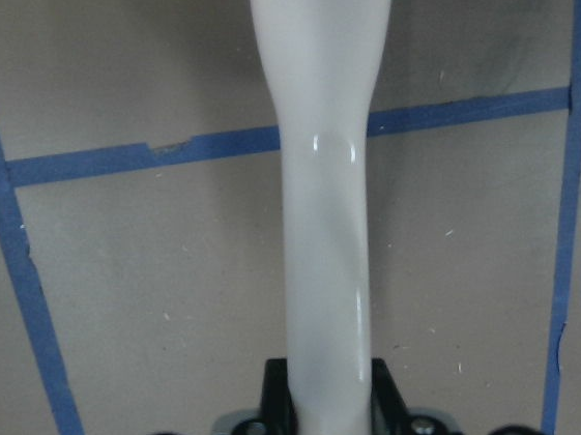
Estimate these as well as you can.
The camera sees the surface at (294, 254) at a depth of fourteen centimetres.
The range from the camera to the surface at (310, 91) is thirteen centimetres.
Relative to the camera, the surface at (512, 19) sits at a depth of twenty centimetres.
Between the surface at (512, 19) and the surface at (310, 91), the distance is twelve centimetres.
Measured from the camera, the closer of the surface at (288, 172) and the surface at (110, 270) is the surface at (288, 172).
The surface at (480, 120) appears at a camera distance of twenty-one centimetres.
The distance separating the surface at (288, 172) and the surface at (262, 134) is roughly six centimetres.
